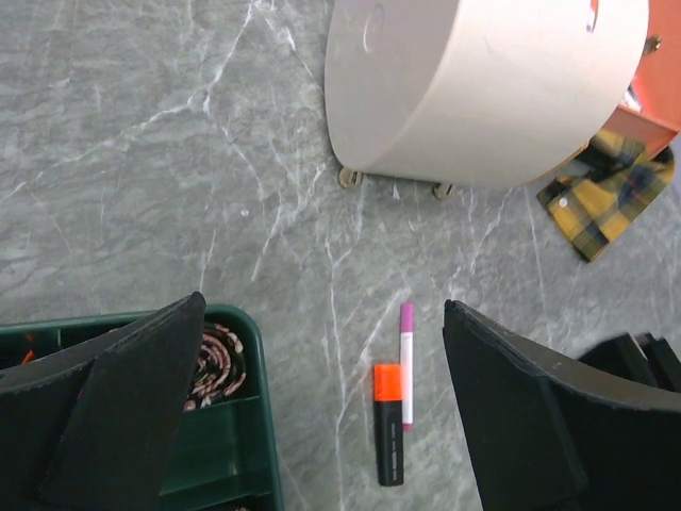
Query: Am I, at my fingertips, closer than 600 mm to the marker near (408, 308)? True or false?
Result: True
